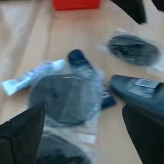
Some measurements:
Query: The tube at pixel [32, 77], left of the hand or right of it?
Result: left
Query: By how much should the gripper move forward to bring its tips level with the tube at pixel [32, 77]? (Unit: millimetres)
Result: 112 millimetres
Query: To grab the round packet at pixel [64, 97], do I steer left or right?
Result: left
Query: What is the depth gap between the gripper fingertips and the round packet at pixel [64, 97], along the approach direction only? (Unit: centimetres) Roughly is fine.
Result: 8 centimetres
